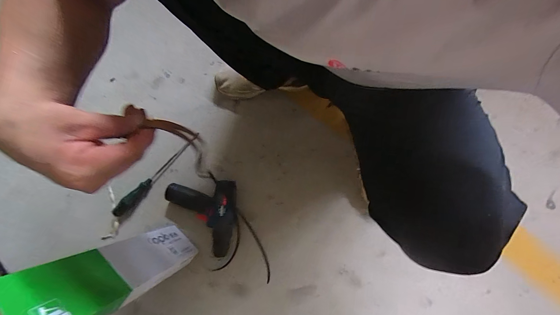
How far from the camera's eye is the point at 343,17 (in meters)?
0.231

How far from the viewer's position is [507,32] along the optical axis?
14.5 cm

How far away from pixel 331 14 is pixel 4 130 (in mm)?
312

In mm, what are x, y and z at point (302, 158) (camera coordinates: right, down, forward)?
(65, 2, 709)

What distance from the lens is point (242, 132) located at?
725 mm

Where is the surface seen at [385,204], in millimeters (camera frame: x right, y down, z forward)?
(149, 66, 352)

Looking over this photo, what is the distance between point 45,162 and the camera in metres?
0.218

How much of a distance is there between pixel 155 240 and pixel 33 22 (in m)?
0.408

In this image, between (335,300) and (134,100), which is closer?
(335,300)

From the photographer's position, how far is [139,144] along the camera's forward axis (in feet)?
0.857

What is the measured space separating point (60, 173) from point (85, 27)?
0.733 feet

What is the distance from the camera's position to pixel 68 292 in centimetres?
31.1

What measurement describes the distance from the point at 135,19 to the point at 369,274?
979 mm

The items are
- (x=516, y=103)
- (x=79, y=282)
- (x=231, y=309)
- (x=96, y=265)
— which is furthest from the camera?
(x=516, y=103)

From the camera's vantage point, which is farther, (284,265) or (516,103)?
(516,103)

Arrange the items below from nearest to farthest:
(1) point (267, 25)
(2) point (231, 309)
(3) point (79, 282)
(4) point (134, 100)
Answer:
(1) point (267, 25), (3) point (79, 282), (2) point (231, 309), (4) point (134, 100)

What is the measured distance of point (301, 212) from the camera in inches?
25.50

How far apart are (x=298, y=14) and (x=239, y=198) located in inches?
18.94

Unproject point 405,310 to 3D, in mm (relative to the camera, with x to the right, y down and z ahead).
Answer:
(303, 369, 598)

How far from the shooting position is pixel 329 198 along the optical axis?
667 mm

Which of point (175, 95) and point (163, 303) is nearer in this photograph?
point (163, 303)

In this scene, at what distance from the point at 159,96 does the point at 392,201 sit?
2.252ft

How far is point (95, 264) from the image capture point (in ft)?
1.223
